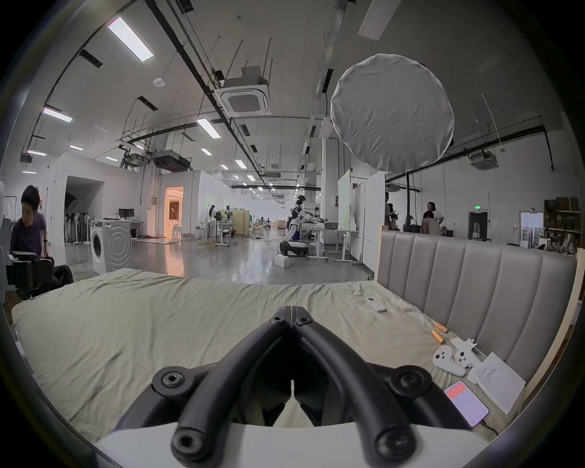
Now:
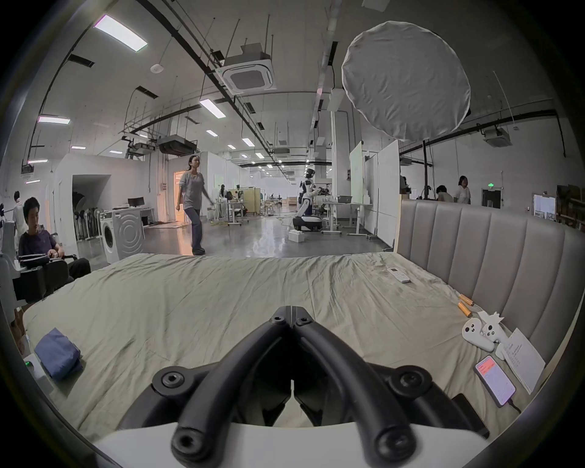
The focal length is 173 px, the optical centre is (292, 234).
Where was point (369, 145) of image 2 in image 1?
[358, 172]
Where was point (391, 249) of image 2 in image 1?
[373, 276]
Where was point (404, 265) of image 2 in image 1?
[382, 294]
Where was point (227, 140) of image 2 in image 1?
[221, 160]
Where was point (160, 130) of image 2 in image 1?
[156, 144]
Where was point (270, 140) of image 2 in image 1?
[262, 163]
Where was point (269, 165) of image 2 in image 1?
[259, 188]
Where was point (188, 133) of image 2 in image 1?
[183, 149]
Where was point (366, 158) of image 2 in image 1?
[354, 185]
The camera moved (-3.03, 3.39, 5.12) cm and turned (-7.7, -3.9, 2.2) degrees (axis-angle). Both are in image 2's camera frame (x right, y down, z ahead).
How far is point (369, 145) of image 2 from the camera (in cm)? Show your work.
Same point in image 1: (358, 172)
Lens distortion: too large to triangulate
Depth: about 589.1 cm
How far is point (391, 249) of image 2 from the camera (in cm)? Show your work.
Same point in image 1: (373, 276)
Lens distortion: too large to triangulate
Depth: about 250.9 cm
